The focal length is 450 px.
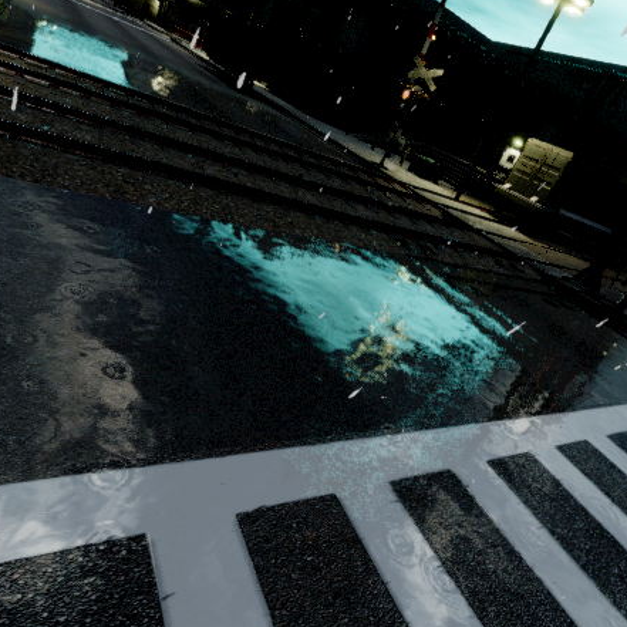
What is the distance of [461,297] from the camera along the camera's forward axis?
9255 millimetres

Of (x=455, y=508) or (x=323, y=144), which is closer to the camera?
(x=455, y=508)

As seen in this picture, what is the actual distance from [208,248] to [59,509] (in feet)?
13.8

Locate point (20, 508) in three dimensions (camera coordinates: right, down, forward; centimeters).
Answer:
(-160, 104, 268)

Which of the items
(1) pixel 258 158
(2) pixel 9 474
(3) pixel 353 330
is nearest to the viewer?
(2) pixel 9 474

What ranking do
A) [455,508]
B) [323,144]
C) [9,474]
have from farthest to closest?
[323,144]
[455,508]
[9,474]

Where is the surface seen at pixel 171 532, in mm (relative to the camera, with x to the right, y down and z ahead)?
(-841, 1277, 2915)

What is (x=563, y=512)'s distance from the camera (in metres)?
4.62

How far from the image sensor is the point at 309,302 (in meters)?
6.28

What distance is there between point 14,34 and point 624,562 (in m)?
20.1

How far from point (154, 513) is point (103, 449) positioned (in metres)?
0.57

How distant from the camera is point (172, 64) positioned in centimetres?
2693

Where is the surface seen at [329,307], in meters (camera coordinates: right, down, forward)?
(0.23, -0.11, 6.37)

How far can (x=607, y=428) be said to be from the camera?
22.0ft

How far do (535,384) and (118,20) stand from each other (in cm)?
5408

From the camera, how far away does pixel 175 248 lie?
6038 mm

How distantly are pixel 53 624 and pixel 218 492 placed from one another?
111cm

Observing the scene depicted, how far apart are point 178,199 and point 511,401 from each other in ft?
19.2

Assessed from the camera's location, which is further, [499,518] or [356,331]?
[356,331]

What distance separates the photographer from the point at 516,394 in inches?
253

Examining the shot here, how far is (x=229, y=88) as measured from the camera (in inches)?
1104

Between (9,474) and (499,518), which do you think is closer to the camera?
(9,474)

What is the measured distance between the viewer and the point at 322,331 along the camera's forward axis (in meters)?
5.71
